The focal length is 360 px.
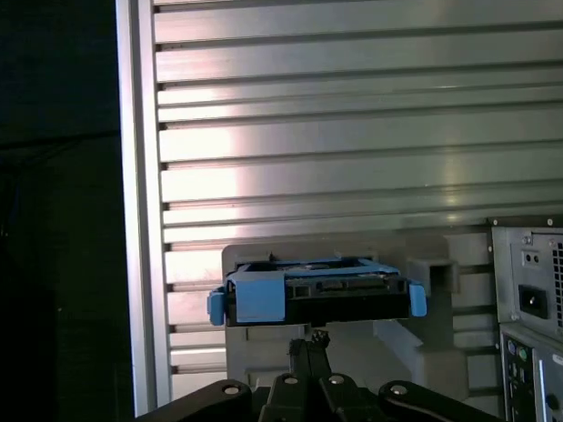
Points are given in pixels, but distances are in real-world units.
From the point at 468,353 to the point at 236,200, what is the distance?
0.270 metres

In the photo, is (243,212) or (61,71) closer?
(243,212)

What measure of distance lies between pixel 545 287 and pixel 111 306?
115.6 cm

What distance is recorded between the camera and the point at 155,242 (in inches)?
13.85

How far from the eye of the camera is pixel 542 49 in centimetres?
35.4

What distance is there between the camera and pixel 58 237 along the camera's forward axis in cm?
114.8

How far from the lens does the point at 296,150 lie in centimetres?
35.3

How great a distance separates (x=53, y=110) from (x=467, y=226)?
1.300m

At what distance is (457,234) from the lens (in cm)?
34.9

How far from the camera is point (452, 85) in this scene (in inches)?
13.92

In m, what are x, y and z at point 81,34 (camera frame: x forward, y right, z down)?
(1.197, -0.665, -0.589)

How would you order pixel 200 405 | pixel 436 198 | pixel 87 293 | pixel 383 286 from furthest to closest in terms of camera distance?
1. pixel 87 293
2. pixel 436 198
3. pixel 383 286
4. pixel 200 405

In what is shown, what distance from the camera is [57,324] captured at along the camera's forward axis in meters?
1.132

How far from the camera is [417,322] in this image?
1.121 ft

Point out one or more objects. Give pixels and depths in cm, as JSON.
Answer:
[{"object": "disk", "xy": [313, 296], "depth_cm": 19.6}]

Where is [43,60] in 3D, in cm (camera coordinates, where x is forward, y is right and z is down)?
(119.7, -79.2, -50.1)

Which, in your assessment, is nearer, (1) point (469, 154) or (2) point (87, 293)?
(1) point (469, 154)

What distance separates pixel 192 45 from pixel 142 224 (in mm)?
184
